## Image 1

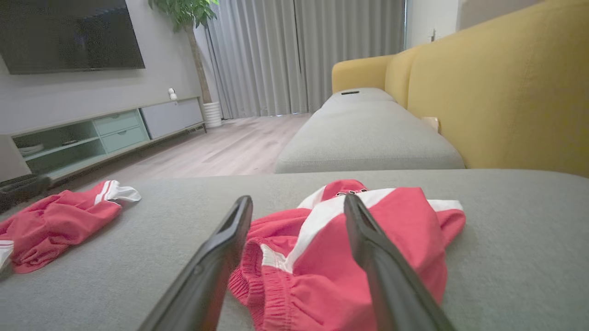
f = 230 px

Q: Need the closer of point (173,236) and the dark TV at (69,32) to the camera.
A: point (173,236)
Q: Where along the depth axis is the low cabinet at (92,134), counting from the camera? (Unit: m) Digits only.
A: 1.84
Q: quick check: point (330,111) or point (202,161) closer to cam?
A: point (330,111)
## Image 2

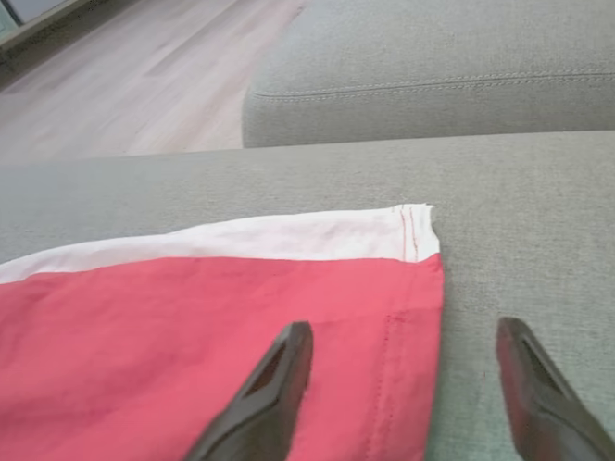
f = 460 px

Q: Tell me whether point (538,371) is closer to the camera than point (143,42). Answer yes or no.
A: Yes
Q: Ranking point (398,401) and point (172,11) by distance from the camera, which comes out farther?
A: point (172,11)
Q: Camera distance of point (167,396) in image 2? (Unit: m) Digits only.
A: 0.16
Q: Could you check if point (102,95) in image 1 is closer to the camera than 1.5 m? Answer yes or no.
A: No
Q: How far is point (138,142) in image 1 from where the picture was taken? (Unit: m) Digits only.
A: 2.22
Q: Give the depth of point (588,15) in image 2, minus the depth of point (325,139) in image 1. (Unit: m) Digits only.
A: -0.34
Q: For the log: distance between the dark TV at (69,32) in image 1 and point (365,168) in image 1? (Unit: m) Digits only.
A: 2.73
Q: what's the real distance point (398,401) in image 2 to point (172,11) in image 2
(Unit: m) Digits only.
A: 2.73
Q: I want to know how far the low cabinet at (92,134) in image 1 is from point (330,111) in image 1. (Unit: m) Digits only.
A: 1.98
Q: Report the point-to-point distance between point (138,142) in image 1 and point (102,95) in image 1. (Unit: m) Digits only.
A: 0.61
